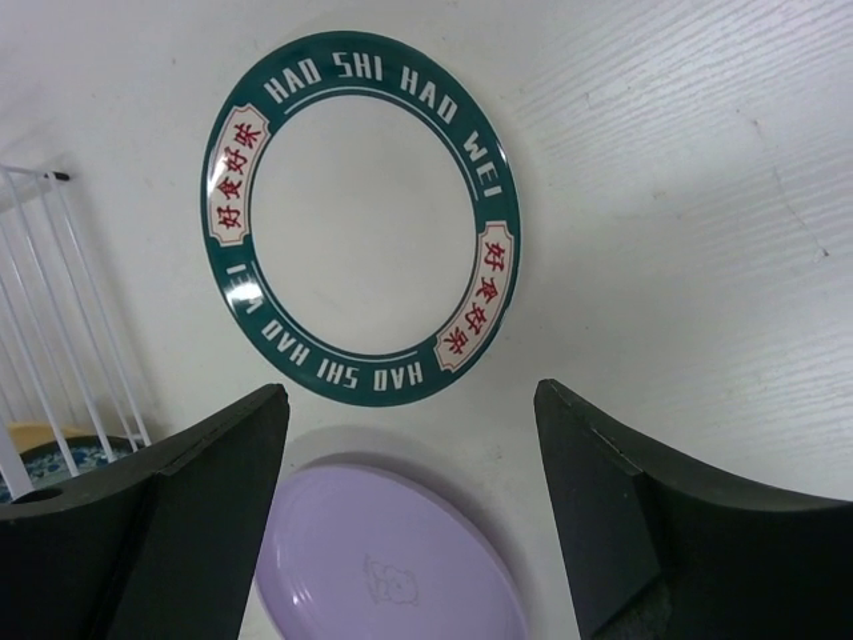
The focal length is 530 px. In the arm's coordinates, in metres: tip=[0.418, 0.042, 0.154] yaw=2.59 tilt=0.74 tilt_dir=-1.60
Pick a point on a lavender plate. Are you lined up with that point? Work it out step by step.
Lavender plate: pixel (388, 562)
Spot straight below the gripper: (508, 316)
Gap right in the picture ≈ -0.085 m
Gap up in the picture ≈ -0.178 m
Picture right, in the arm's axes = (cos(yaw), sin(yaw)) = (cos(2.59), sin(2.59)) = (-0.852, 0.524)
Picture up, in the arm's axes = (-sin(yaw), cos(yaw)) = (-0.524, -0.852)
Move = gap right × picture right + gap up × picture up = -0.085 × (-0.852, 0.524) + (-0.178) × (-0.524, -0.852) = (0.166, 0.107) m
New position = tip + move = (0.418, 0.042) + (0.166, 0.107) = (0.584, 0.149) m
Distance to move = √(0.166² + 0.107²) = 0.197 m
Lined up (within 0.02 m)? 0.197 ≥ 0.02, so no
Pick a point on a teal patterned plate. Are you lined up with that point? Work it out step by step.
Teal patterned plate: pixel (60, 458)
Spot straight below the gripper: (508, 316)
Gap right in the picture ≈ -0.293 m
Gap up in the picture ≈ -0.113 m
Picture right, in the arm's axes = (cos(yaw), sin(yaw)) = (cos(2.59), sin(2.59)) = (-0.852, 0.524)
Picture up, in the arm's axes = (-sin(yaw), cos(yaw)) = (-0.524, -0.852)
Move = gap right × picture right + gap up × picture up = -0.293 × (-0.852, 0.524) + (-0.113) × (-0.524, -0.852) = (0.309, -0.057) m
New position = tip + move = (0.418, 0.042) + (0.309, -0.057) = (0.727, -0.015) m
Distance to move = √(0.309² + (-0.057)²) = 0.314 m
Lined up (within 0.02 m)? 0.314 ≥ 0.02, so no
